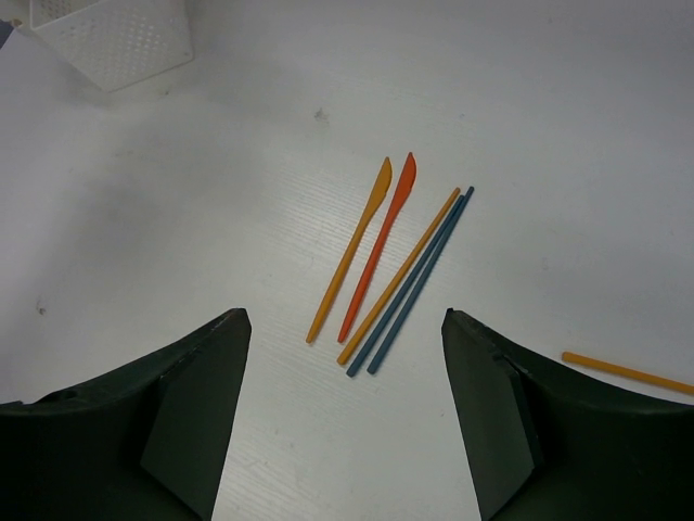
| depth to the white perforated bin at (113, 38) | 0.44 m |
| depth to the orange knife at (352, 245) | 0.39 m |
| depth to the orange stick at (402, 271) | 0.37 m |
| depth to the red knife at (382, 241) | 0.38 m |
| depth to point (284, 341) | 0.38 m |
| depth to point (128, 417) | 0.07 m |
